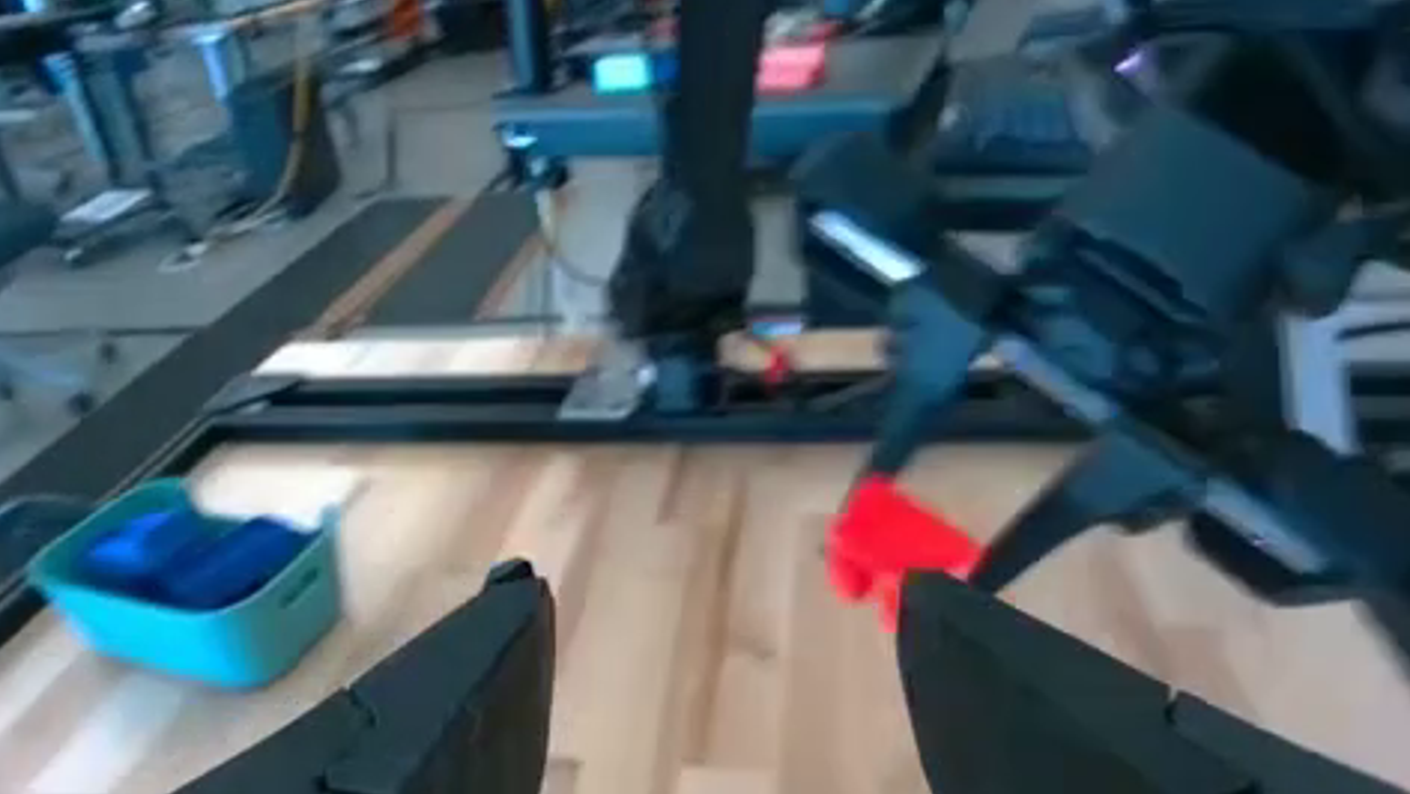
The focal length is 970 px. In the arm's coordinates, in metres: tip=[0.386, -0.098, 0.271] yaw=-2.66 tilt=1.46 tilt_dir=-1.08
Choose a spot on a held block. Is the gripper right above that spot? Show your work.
Held block: pixel (894, 541)
Where the gripper would land: below the image
Error right in the image ~ 0.053 m
Error up in the image ~ 0.135 m
Image right, in the arm's axes = (cos(yaw), sin(yaw)) = (cos(-2.66), sin(-2.66)) = (-0.886, -0.463)
Image up, in the arm's axes = (-sin(yaw), cos(yaw)) = (0.463, -0.886)
Move = error right * image right + error up * image up = 0.053 * (-0.886, -0.463) + 0.135 * (0.463, -0.886) = (0.016, -0.144) m
Target = tip + move = (0.386, -0.098) + (0.016, -0.144) = (0.402, -0.242) m
Length of the move = sqrt(0.016**2 + (-0.144)**2) = 0.145 m
Lined up (within 0.02 m)? 0.145 >= 0.02, so no
